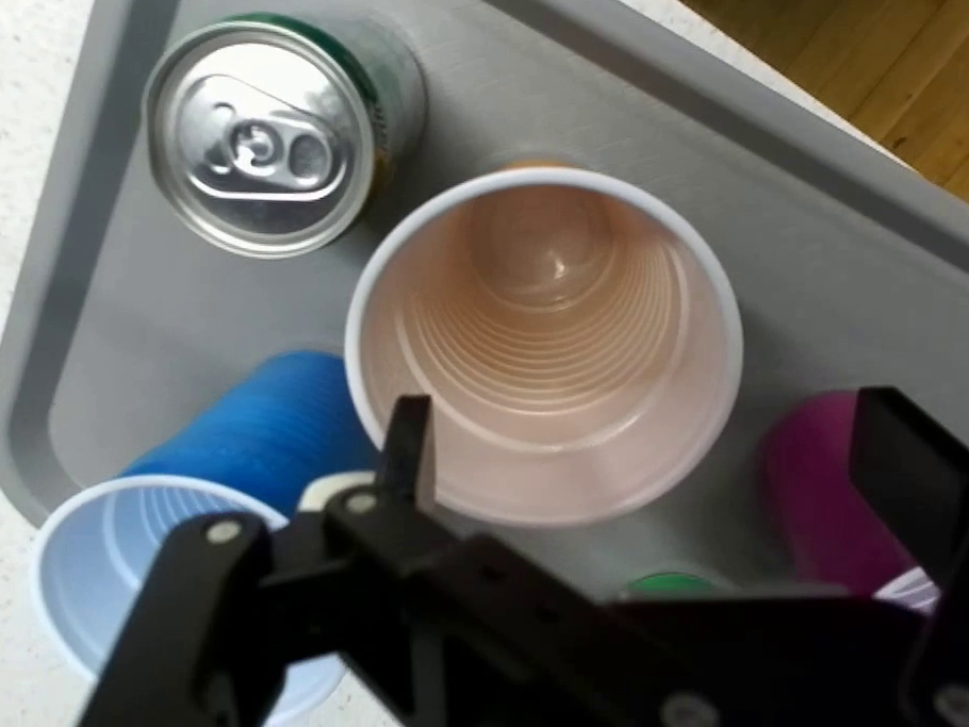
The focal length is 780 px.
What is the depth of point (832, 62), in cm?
107.1
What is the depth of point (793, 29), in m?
1.056
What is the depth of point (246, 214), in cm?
18.6
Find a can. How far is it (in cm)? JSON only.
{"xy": [283, 95], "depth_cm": 17.6}
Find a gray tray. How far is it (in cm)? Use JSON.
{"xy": [899, 294], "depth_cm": 29.6}
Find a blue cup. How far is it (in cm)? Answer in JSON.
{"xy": [279, 435], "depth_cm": 24.1}
